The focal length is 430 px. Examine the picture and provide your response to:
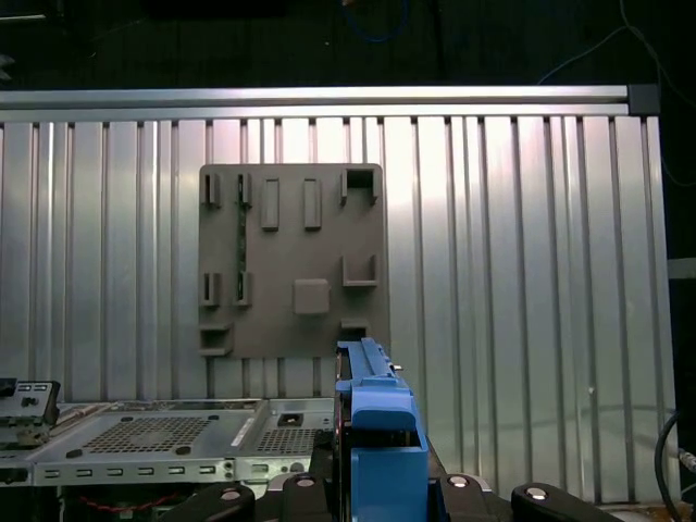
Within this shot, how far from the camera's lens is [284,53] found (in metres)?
1.335

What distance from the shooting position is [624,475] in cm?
49.2

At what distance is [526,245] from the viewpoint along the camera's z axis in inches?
19.68

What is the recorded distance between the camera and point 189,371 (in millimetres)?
479

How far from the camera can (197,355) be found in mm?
480

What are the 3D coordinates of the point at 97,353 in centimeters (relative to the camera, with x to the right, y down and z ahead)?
(-28.1, 9.8, 47.7)

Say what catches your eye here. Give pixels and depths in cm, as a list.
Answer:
- fixture plate (295, 262): 47.8 cm

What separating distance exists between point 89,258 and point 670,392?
68.8cm

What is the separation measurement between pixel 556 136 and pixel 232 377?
470mm

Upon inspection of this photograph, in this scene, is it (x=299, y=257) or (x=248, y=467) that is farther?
(x=299, y=257)

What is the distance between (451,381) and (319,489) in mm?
412

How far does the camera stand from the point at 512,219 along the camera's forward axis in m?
0.501

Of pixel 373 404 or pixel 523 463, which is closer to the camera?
pixel 373 404

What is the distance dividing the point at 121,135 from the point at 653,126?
24.74 inches

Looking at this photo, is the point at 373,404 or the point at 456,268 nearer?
the point at 373,404

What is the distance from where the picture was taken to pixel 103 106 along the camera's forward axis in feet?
1.617

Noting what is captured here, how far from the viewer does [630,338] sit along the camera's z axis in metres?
0.500

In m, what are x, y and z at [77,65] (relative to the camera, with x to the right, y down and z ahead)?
(-0.837, -0.621, 1.315)
